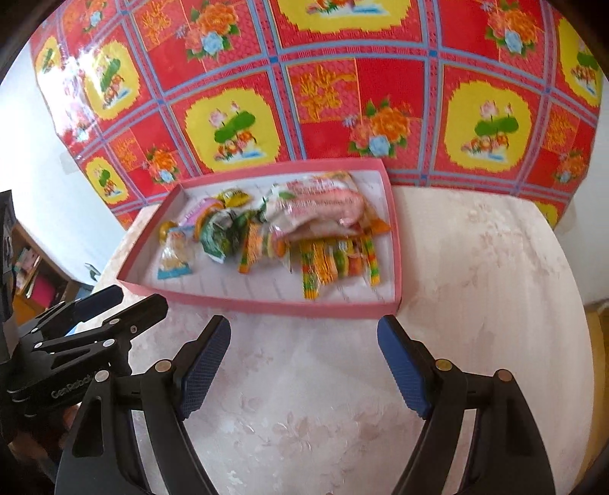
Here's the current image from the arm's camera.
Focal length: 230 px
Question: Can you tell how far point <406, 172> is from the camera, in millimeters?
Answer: Around 240 millimeters.

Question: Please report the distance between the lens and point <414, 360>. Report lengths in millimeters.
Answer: Around 74 millimeters.

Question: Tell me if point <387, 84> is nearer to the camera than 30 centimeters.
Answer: Yes.

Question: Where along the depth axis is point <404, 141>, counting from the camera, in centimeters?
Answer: Around 21.1 centimeters.

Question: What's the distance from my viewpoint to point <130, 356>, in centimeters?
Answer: Around 16.9 centimeters.

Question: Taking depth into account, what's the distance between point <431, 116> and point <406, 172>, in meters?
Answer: Around 0.075 meters.

